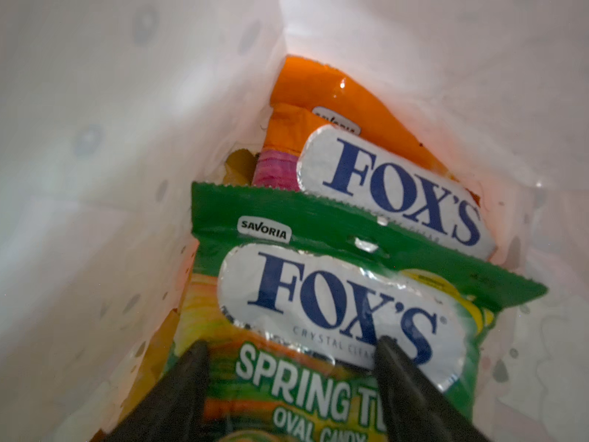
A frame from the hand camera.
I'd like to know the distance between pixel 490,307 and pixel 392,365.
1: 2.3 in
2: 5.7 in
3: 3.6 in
1: 2.3 in
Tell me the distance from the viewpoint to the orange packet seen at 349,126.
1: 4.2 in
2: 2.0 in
1: 4.2 in
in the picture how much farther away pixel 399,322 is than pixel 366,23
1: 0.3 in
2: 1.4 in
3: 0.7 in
2: 1.4 in
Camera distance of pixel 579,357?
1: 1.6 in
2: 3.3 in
2: 3.3 in
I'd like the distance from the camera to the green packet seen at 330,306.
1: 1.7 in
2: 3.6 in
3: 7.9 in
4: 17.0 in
2: 3.6 in
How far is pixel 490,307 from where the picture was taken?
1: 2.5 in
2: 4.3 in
2: 4.3 in
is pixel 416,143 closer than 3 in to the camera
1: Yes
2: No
2: No
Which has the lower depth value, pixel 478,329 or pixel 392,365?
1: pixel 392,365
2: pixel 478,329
1: pixel 392,365
